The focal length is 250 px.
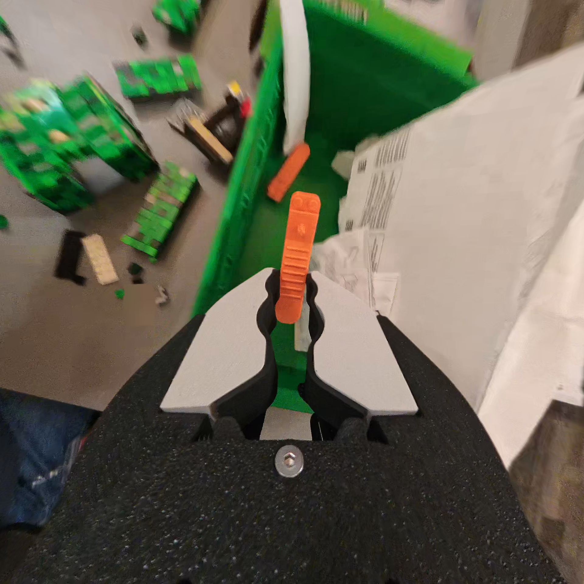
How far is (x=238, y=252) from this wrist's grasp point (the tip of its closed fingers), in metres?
0.117

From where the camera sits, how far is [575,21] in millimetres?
1424

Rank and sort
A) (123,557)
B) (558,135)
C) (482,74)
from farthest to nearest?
(482,74)
(558,135)
(123,557)

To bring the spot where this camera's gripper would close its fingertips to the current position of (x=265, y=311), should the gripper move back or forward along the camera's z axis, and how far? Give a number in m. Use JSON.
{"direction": "back", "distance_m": 0.044}

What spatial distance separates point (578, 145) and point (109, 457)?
0.216 m

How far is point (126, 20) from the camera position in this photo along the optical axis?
26.8 centimetres

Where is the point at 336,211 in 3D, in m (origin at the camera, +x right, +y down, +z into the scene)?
(0.050, -0.091, 0.277)

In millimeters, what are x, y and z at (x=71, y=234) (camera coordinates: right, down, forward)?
(-221, -57, 246)

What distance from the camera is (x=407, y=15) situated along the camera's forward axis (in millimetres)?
248

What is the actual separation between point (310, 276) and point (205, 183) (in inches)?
8.76

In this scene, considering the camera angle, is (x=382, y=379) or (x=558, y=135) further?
(x=558, y=135)

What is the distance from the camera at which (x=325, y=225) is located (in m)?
0.273

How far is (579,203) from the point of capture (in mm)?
104

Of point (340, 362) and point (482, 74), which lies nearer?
point (340, 362)

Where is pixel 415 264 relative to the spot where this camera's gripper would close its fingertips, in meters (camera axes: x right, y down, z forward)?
(0.089, -0.010, 0.034)

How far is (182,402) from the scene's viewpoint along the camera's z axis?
0.064m

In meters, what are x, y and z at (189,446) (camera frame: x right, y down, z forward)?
(-0.022, 0.033, 0.052)

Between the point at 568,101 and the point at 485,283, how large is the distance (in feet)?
0.317

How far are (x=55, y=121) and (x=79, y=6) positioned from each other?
0.600ft

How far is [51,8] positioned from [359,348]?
1.471 ft

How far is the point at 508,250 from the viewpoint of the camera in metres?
0.132

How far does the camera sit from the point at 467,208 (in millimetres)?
153

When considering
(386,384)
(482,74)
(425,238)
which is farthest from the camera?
(482,74)

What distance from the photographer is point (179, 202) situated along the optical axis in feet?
0.832

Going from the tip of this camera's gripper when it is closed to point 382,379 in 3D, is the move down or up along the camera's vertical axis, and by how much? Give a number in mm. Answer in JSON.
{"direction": "down", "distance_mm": 35}

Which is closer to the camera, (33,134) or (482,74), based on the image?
(33,134)
